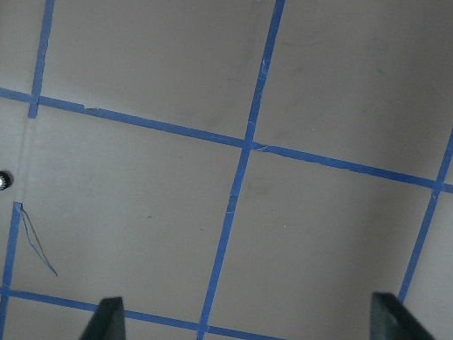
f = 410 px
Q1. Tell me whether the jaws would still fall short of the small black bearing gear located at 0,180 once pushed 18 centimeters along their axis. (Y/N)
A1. Y

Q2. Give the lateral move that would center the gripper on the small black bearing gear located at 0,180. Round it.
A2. 10 inches left

